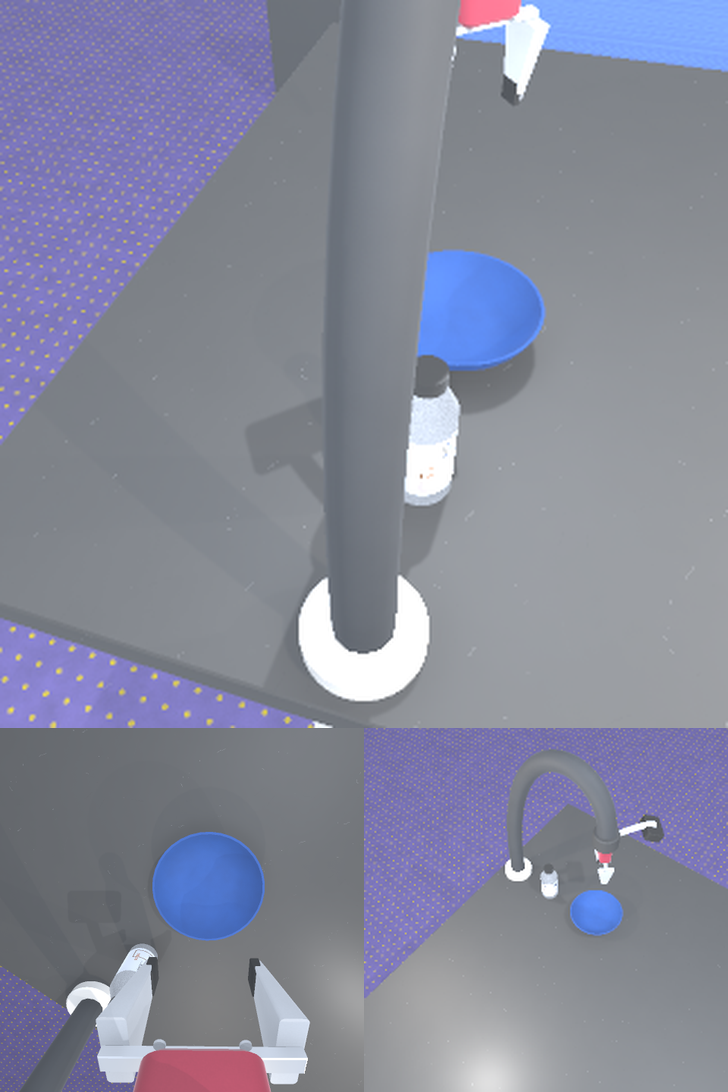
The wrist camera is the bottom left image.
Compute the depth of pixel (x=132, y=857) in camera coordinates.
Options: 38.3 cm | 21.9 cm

38.3 cm

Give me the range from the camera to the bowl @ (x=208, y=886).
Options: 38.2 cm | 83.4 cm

38.2 cm

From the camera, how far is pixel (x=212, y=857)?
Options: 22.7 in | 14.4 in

14.4 in

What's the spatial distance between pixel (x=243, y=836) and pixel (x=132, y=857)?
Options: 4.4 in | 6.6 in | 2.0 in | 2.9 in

6.6 in

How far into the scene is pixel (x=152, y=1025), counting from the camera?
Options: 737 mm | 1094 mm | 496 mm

496 mm

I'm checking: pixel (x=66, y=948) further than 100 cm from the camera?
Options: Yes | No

No

